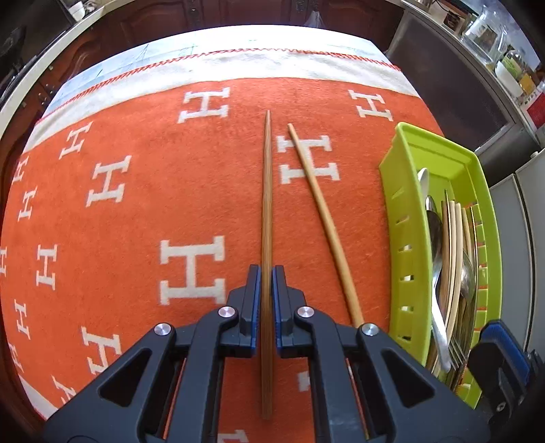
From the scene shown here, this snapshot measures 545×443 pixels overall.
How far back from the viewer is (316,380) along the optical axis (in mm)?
46

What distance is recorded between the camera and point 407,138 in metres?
0.129

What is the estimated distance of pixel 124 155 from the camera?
0.505 feet

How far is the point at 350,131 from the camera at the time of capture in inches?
6.75

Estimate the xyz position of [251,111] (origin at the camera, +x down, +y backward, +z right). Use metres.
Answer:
(-0.092, -0.172, -0.014)

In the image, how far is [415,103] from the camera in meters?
0.202

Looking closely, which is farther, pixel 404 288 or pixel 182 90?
pixel 182 90

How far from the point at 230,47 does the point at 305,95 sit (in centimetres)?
14.3

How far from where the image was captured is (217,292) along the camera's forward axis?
0.125 meters

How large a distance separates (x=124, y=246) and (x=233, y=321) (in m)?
0.111

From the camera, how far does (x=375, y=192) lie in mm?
153

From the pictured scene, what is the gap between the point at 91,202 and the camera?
0.455 ft

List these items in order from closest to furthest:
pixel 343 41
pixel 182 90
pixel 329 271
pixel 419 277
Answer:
pixel 419 277 < pixel 329 271 < pixel 182 90 < pixel 343 41

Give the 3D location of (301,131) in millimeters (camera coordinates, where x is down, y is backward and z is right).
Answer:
(-70, -167, 29)

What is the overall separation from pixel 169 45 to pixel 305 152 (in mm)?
295

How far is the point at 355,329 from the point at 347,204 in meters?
0.098

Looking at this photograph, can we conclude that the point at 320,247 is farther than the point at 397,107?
No
